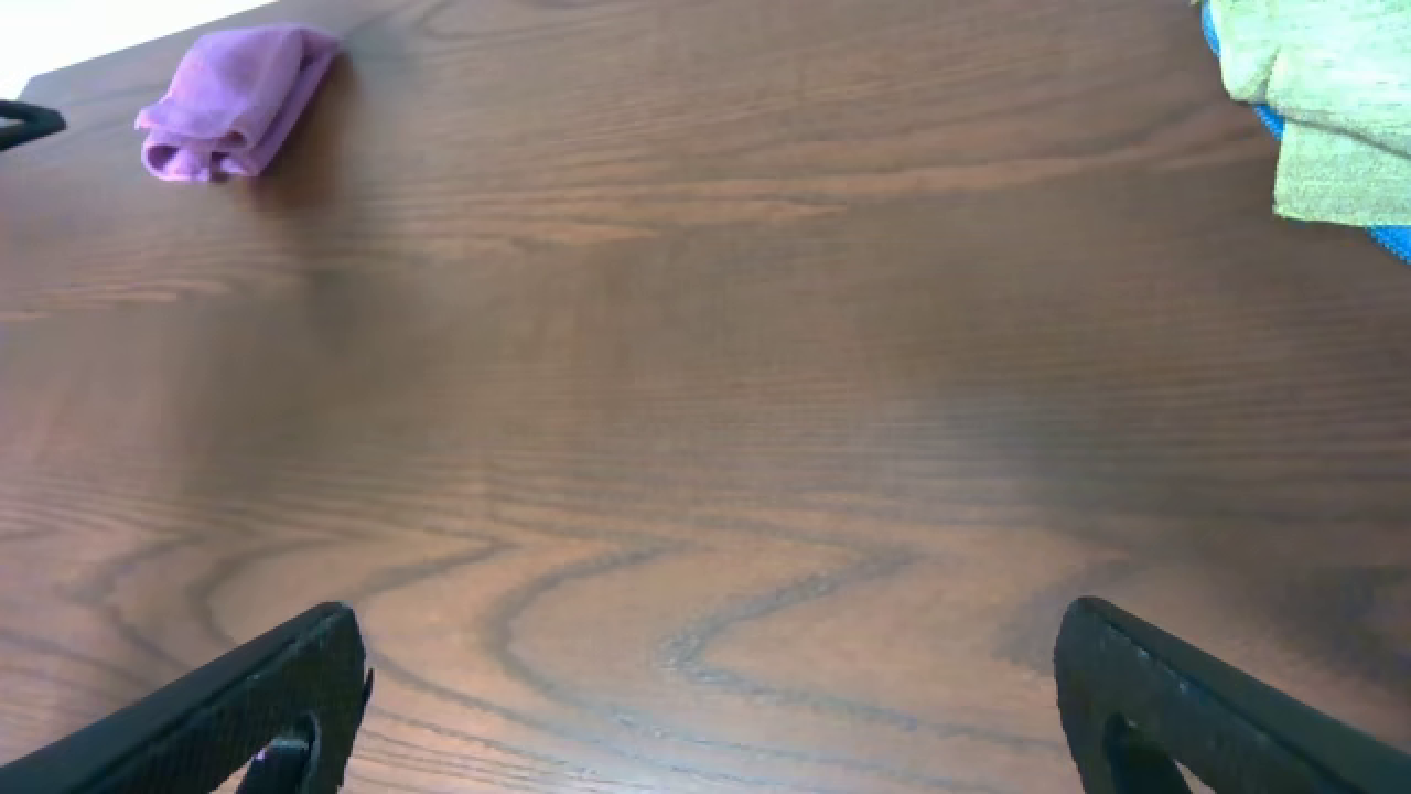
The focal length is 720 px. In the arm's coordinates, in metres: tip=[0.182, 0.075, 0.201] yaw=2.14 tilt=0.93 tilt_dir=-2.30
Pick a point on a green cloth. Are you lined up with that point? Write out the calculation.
Green cloth: at (1315, 54)
Going straight down, the gripper lands at: (887, 714)
Gap right in the image ≈ 0.199 m
Gap up in the image ≈ 0.238 m
Image right, in the arm's axes = (cos(yaw), sin(yaw)) = (cos(2.14), sin(2.14)) = (-0.539, 0.842)
Image up, in the arm's axes = (-sin(yaw), cos(yaw)) = (-0.842, -0.539)
Move = gap right · image right + gap up · image up = 0.199 · (-0.539, 0.842) + 0.238 · (-0.842, -0.539) = (-0.308, 0.039) m
Goal = tip + move = (0.182, 0.075) + (-0.308, 0.039) = (-0.126, 0.114) m
Distance to move = √((-0.308)² + 0.039²) = 0.310 m
Lined up (within 0.02 m)? 0.310 ≥ 0.02, so no
